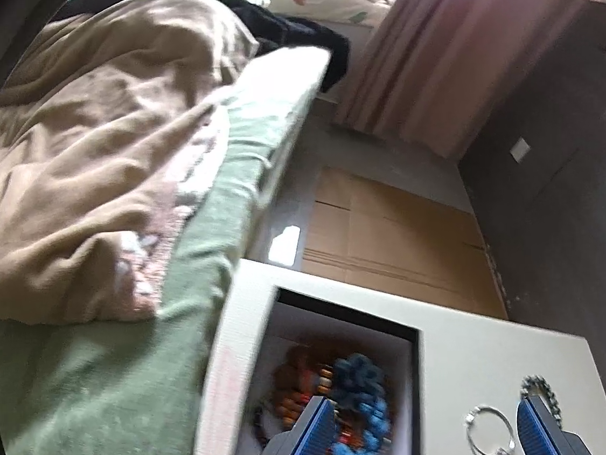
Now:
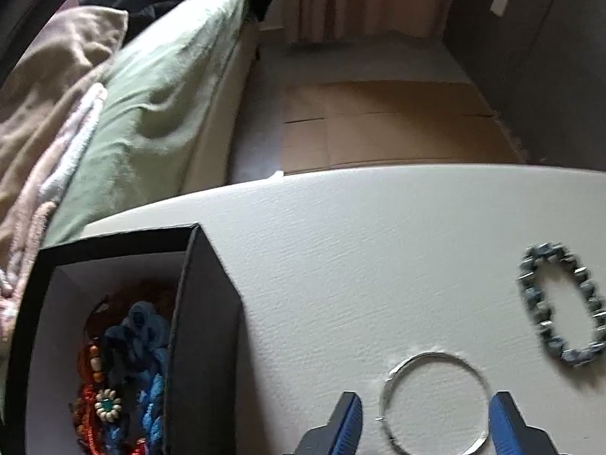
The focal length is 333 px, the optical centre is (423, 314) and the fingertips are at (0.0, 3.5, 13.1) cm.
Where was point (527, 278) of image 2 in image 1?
[525, 393]
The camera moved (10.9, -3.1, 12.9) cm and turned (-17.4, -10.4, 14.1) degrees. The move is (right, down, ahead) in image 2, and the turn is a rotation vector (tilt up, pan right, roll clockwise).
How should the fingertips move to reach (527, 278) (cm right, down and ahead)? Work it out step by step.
Match in image 1: (525, 393)
Lens distortion: too large to triangulate
Depth by eye ≈ 16.8 cm
Right of the camera ≈ 5.5 cm
Down from the camera ≈ -1.8 cm
From the fingertips = (right, down, depth) - fingertips = (5.5, -1.8, 16.8) - (0.0, 3.5, 13.1) = (5.5, -5.3, 3.7) cm
Is that point where the fingertips would close? no
